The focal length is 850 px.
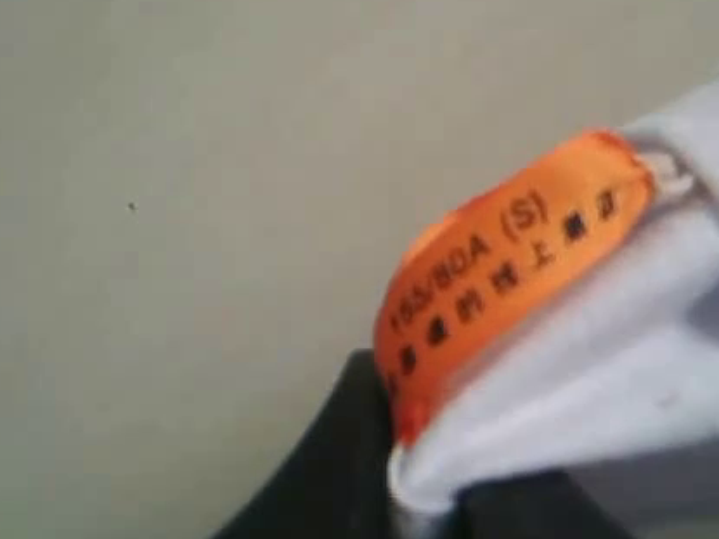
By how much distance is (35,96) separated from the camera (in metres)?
0.484

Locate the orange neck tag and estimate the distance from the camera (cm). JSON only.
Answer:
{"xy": [511, 266], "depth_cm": 8.9}

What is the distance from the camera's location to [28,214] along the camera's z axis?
48.0 cm

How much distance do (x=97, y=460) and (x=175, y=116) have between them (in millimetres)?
176

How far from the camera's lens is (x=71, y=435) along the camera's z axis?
45.7cm

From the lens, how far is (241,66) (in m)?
0.424

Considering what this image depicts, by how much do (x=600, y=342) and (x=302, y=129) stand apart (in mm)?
324

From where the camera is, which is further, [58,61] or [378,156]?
[58,61]

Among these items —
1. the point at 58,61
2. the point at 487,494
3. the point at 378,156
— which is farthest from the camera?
the point at 58,61

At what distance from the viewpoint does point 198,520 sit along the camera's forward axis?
421 millimetres

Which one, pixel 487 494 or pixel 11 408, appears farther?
pixel 11 408

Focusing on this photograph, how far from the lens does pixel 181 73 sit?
441mm

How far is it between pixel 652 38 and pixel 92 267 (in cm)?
30.0

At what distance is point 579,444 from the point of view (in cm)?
9.1

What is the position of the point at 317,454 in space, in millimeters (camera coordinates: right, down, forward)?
(-4, 19, 90)

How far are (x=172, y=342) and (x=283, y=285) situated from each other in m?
0.068

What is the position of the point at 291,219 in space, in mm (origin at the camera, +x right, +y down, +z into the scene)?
(-32, -24, 407)

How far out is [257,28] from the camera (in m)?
0.421
